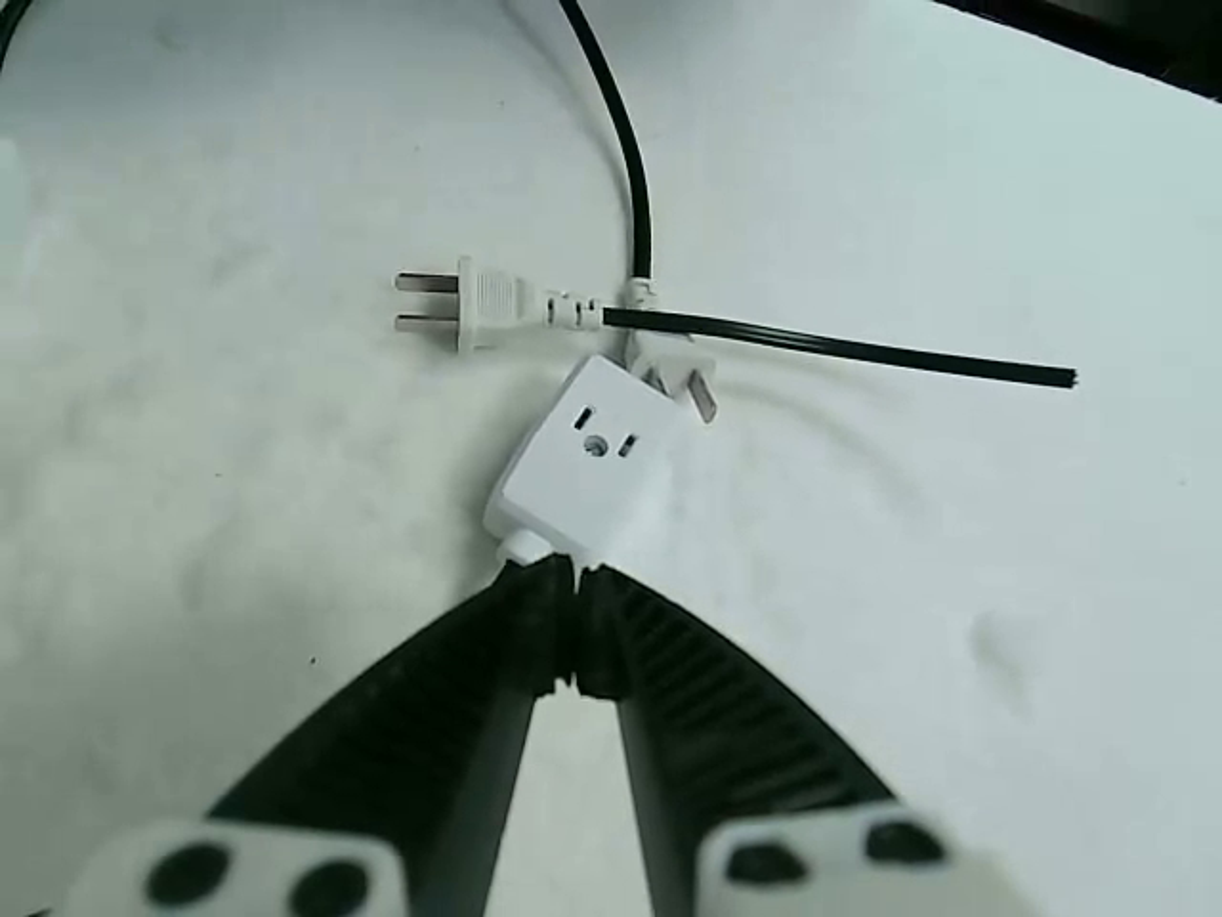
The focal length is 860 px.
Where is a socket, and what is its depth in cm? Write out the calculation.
Pixel: (583, 457)
Endpoints: (533, 430), (635, 500)
Size in the image = √((635 − 533)² + (500 − 430)²) = 124 px
Actual size ≈ 3.1 cm
Depth = focal length × actual size / size in the image = 860 × 3.1 / 124 = 21.5 cm
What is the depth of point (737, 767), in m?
0.09
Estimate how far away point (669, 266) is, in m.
0.28
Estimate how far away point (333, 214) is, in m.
0.25
